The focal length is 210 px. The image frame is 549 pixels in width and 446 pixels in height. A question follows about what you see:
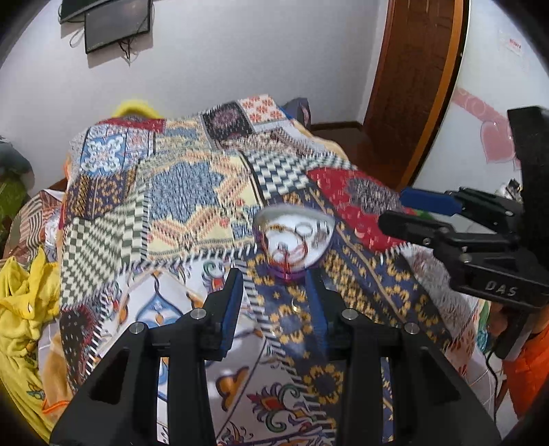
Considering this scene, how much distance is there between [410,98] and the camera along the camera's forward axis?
1.30 metres

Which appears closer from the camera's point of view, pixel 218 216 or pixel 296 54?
pixel 218 216

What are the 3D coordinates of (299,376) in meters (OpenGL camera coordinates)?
(0.021, -0.134, -0.145)

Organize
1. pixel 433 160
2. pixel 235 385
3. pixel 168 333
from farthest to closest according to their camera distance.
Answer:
pixel 433 160 → pixel 235 385 → pixel 168 333

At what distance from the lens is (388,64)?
4.291 ft

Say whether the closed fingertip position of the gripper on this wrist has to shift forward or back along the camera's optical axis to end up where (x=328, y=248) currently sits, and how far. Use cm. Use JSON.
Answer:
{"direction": "forward", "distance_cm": 9.2}

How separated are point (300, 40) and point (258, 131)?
1152mm

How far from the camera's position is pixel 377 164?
158.7cm

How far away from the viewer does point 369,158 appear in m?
1.63

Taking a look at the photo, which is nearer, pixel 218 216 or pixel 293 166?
pixel 218 216

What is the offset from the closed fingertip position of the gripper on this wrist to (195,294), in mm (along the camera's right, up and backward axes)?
(-82, -41, -67)

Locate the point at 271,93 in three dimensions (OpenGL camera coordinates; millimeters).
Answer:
(-24, 938, -1350)

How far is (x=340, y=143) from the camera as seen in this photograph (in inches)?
68.28

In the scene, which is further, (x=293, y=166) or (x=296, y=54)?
(x=296, y=54)

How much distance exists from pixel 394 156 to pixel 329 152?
1647 mm

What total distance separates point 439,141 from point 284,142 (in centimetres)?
91.9

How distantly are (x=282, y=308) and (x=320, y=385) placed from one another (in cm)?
8.7

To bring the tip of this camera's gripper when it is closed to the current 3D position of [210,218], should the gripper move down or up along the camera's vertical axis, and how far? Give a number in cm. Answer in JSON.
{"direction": "up", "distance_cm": 3.9}

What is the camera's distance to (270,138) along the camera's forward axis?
1.925ft

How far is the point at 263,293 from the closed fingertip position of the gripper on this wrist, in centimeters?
9.3

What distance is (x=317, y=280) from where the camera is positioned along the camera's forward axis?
10.4cm

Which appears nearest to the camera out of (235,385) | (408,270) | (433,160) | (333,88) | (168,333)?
(168,333)

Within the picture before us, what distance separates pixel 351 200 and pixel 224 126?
500mm

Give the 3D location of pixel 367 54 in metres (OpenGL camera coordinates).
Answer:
(0.868, 1.560, -1.364)

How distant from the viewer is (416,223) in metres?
0.11

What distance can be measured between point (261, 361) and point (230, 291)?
3.78 inches

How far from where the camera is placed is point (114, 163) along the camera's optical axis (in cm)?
39.6
